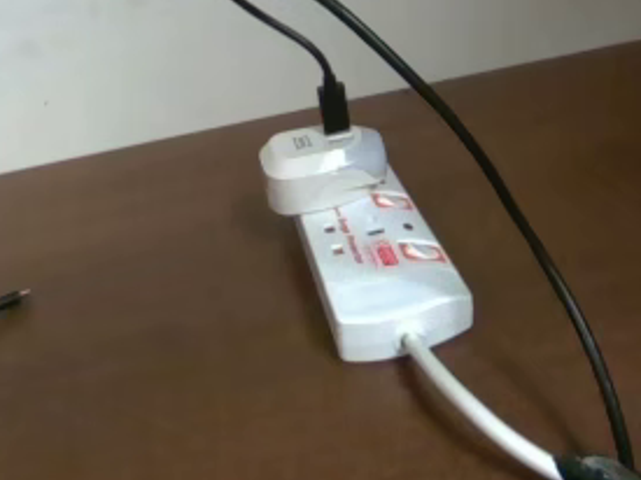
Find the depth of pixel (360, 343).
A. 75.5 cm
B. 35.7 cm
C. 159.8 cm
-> B. 35.7 cm
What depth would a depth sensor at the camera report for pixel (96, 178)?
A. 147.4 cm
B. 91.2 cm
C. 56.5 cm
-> C. 56.5 cm
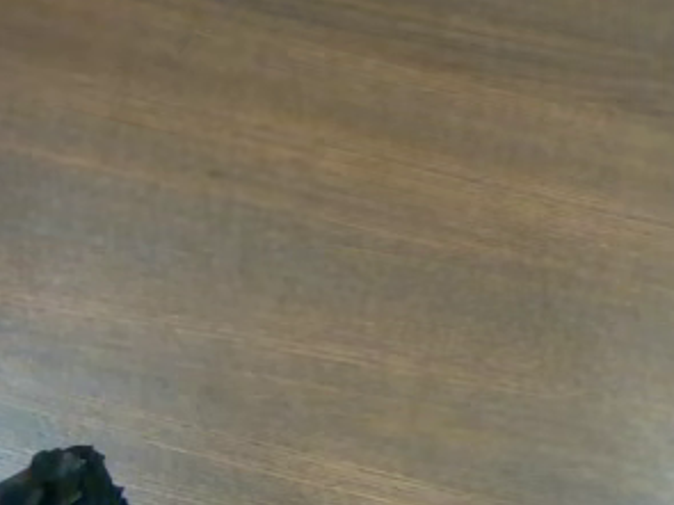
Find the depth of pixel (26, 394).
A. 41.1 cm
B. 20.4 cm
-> A. 41.1 cm
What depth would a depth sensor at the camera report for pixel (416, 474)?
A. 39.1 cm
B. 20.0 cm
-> A. 39.1 cm
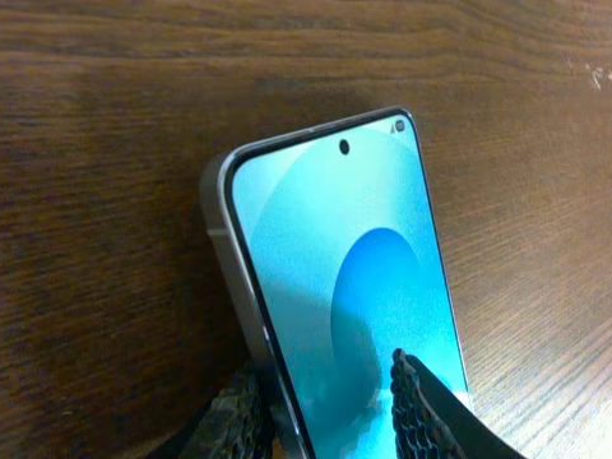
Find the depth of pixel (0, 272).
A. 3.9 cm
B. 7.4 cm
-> B. 7.4 cm
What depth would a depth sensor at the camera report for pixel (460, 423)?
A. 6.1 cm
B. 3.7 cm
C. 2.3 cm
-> A. 6.1 cm
